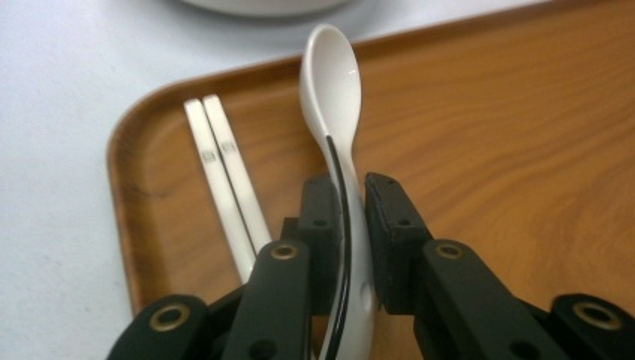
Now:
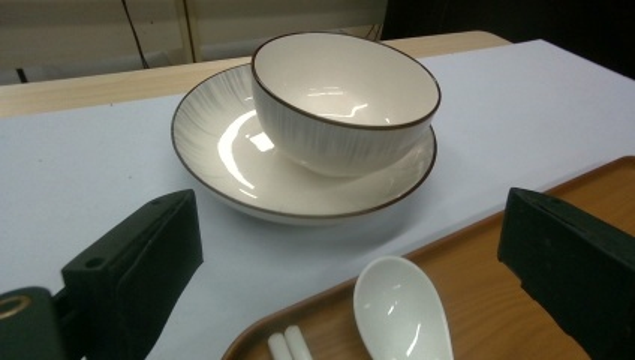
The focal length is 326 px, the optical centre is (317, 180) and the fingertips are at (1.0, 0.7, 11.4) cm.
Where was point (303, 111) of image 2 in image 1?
out of view
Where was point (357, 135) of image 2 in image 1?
out of view
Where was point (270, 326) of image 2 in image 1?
[186, 91]
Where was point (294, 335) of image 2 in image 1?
[213, 104]
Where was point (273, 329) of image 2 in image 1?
[189, 94]
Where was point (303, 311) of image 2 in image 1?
[225, 83]
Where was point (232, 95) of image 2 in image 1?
out of view
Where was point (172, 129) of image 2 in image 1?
out of view
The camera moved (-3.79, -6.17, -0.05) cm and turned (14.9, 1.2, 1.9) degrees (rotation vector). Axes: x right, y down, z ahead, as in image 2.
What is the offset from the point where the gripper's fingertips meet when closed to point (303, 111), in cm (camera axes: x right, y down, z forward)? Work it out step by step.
In image 1: out of view, so can't triangulate
Depth by eye: about 15.8 cm
Right of the camera = (x - centre x) * depth / focal length = (303 - 317) * 15.8 / 326 = -0.7 cm
Down from the camera = (y - centre y) * depth / focal length = (111 - 180) * 15.8 / 326 = -3.3 cm
Offset = (right, down, depth) - fingertips = (-0.7, -3.3, 15.8) - (1.0, 0.7, 11.4) = (-1.7, -4.0, 4.4) cm
Is that point where the fingertips would close? no
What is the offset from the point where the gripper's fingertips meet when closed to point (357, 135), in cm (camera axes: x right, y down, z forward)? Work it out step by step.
In image 1: out of view, so can't triangulate
Depth by eye: about 15.9 cm
Right of the camera = (x - centre x) * depth / focal length = (357 - 317) * 15.9 / 326 = 2.0 cm
Down from the camera = (y - centre y) * depth / focal length = (135 - 180) * 15.9 / 326 = -2.2 cm
Offset = (right, down, depth) - fingertips = (2.0, -2.2, 15.9) - (1.0, 0.7, 11.4) = (1.0, -2.9, 4.5) cm
Is that point where the fingertips would close? no
